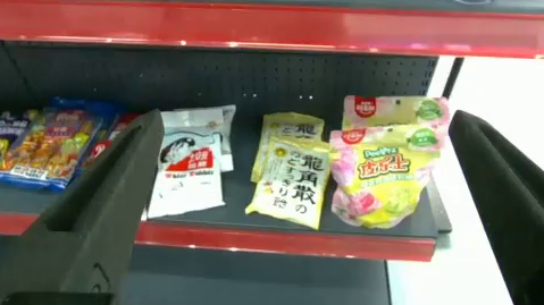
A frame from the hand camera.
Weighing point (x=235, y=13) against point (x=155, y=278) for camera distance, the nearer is point (x=235, y=13).
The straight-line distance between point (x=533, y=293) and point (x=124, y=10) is 35.4 cm.
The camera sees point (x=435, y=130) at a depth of 53.2 cm.
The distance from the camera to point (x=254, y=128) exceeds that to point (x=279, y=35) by 47.9 cm.
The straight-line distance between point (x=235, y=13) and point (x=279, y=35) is 4.4 cm.
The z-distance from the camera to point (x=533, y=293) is 8.4 cm.
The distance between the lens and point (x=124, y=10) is 33.4 cm.
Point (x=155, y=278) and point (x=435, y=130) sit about 86.3 cm from each other.
